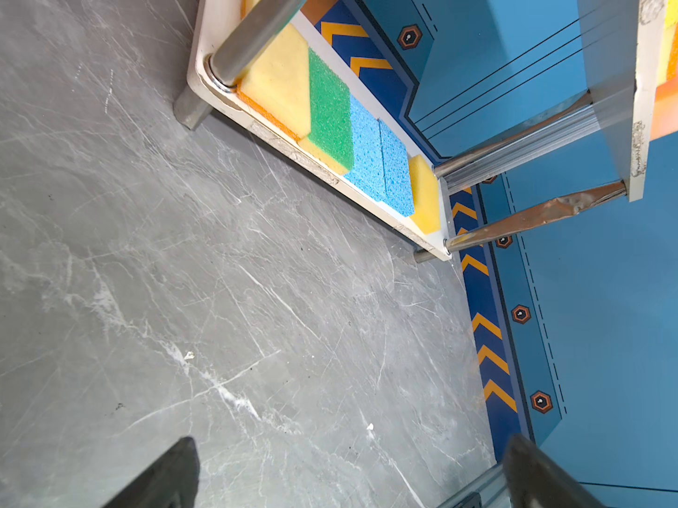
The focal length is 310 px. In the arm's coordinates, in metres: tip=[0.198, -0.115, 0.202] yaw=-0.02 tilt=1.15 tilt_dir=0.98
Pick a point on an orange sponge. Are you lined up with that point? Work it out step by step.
Orange sponge: at (674, 94)
Where the gripper would land if it went straight down: (120, 439)
Offset right in the image ≈ 0.266 m
Offset up in the image ≈ 0.265 m
Image right, in the arm's axes = (cos(yaw), sin(yaw)) = (cos(-0.02), sin(-0.02)) = (1.000, -0.020)
Image up, in the arm's axes = (-sin(yaw), cos(yaw)) = (0.020, 1.000)
Move = offset right * image right + offset up * image up = 0.266 * (1.000, -0.020) + 0.265 * (0.020, 1.000) = (0.271, 0.260) m
New position = tip + move = (0.198, -0.115) + (0.271, 0.260) = (0.469, 0.145) m
Length of the move = sqrt(0.271^2 + 0.260^2) = 0.376 m
Lined up (within 0.02 m)? 0.376 >= 0.02, so no
